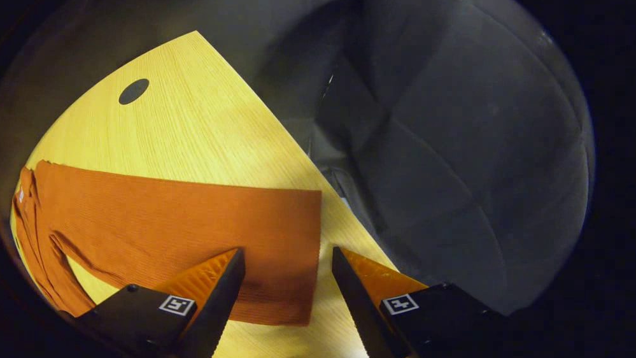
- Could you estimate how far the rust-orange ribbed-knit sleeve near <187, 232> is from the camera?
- The distance between the lens and the rust-orange ribbed-knit sleeve near <187, 232> is 126 millimeters.
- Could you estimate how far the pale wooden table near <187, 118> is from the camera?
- The distance between the lens and the pale wooden table near <187, 118> is 159 millimeters.
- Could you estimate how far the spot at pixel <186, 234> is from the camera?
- The distance between the lens and the spot at pixel <186, 234> is 126 millimeters.
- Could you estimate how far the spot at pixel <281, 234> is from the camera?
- The distance between the lens and the spot at pixel <281, 234> is 141 millimeters.
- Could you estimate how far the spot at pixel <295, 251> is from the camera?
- The distance between the lens and the spot at pixel <295, 251> is 137 millimeters.
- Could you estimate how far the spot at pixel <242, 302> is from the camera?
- The distance between the lens and the spot at pixel <242, 302> is 113 millimeters.
